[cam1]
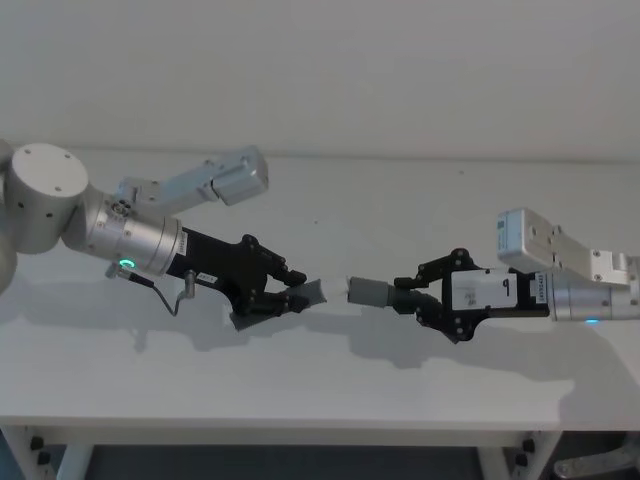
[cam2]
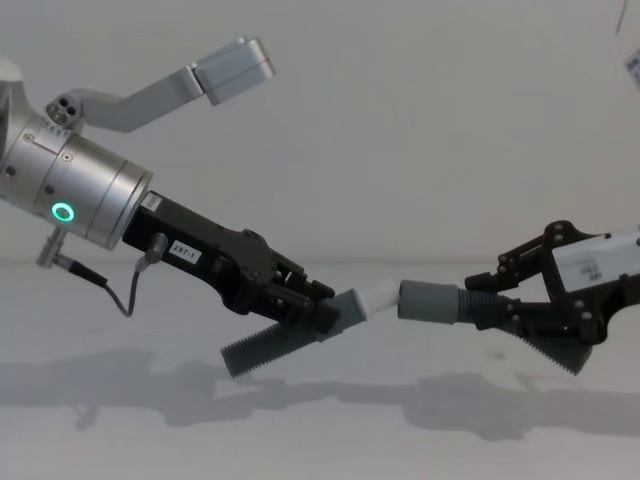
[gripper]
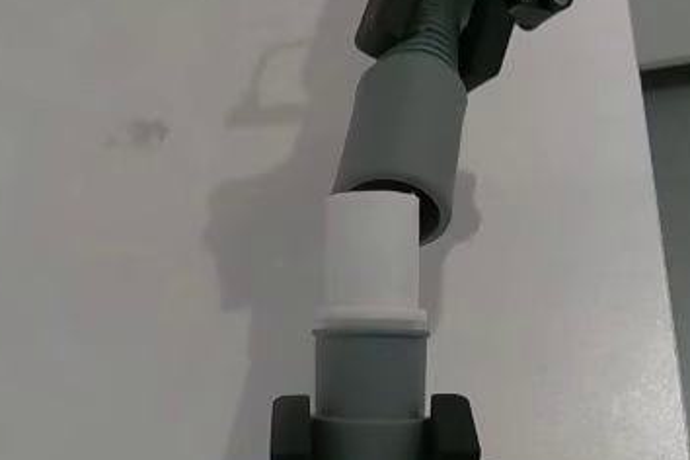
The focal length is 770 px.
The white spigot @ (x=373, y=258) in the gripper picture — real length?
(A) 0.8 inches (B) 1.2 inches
B

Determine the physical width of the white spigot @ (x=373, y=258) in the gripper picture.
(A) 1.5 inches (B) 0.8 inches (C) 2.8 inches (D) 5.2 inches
B

